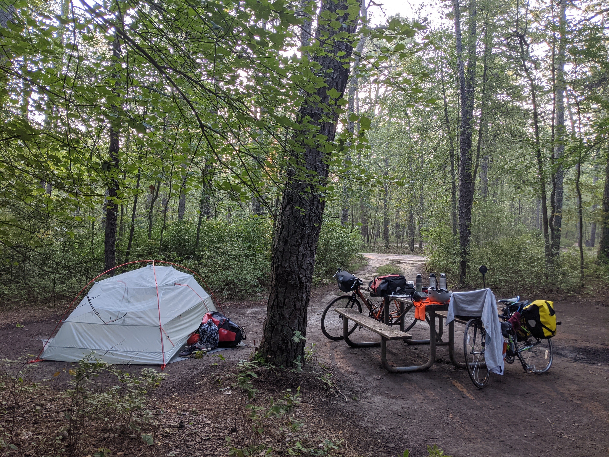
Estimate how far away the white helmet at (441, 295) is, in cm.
463.7
